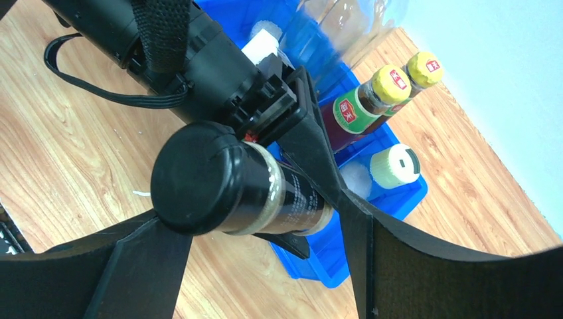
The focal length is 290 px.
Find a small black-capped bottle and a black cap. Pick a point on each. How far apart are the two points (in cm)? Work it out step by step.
Small black-capped bottle: at (226, 189), depth ≈ 8.5 cm
Black cap: at (198, 172), depth ≈ 9.0 cm
Gap across the image ≈ 1.1 cm
Depth gap = 9.0 − 8.5 = 0.5 cm
Distance = √(gap across the image² + depth gap²) = √(1.1² + 0.5²) = 1.2 cm
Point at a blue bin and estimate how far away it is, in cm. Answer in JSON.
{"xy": [235, 13], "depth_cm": 37.6}
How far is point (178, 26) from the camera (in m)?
0.109
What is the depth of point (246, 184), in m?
0.091
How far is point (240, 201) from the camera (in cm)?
9.0
